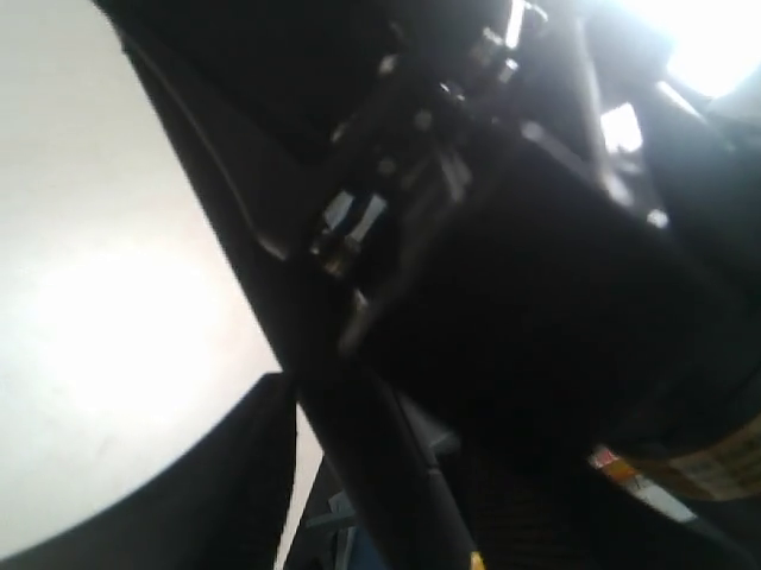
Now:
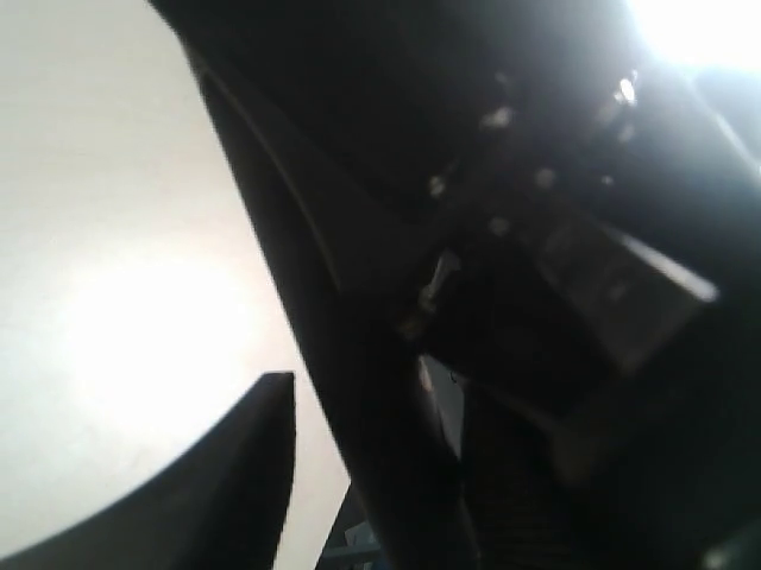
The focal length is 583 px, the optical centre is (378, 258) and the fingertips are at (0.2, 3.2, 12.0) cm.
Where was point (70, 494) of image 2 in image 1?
[40, 486]
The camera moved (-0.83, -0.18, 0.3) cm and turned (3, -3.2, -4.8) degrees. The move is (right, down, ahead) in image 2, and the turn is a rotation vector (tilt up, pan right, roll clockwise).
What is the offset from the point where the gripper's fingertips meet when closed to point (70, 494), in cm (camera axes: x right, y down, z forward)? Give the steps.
Same point in image 1: (40, 486)
Lens distortion: small
Corrected for the turn = (40, 486) rotated by (-3, 3.2, 4.8) degrees = (57, 486)
Shift in x = 57 - 70 = -13 px
Pixels from centre = 57 - 378 = -321 px
Depth = (focal length × move right - pixels from centre × move ahead) / shift = (583 × (-0.83) - (-321) × 0.3) / (-13) = (-483.89 - (-96.3)) / (-13) = -387.59 / (-13) = 29.8 cm
Right of the camera ≈ -15.5 cm
Down from the camera ≈ 11.9 cm
Offset = (right, down, depth) - fingertips = (-15.5, 11.9, 29.8) - (0.2, 3.2, 12.0) = (-15.7, 8.7, 17.8) cm
Between the fingers? no
